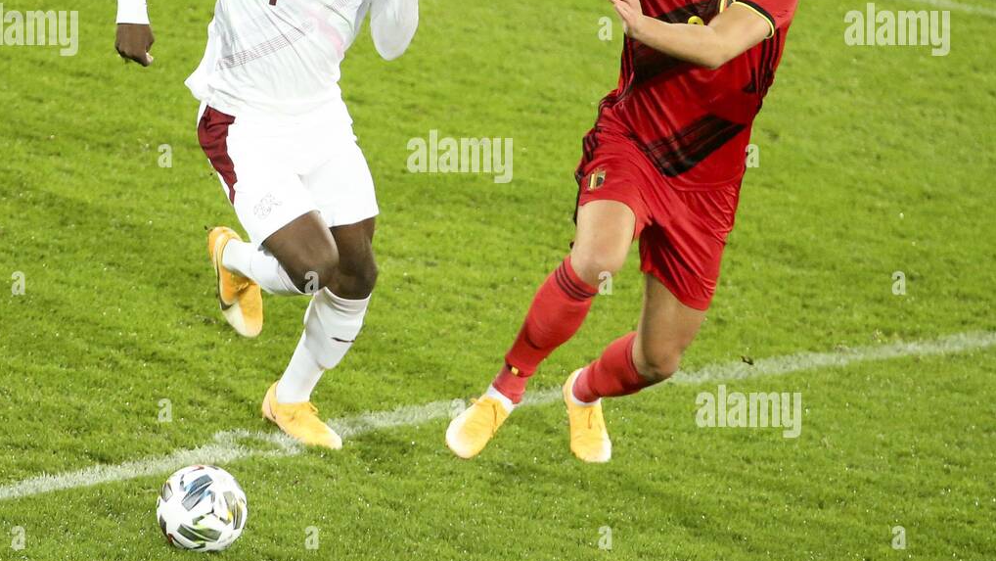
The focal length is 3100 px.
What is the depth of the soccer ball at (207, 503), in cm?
1072.7
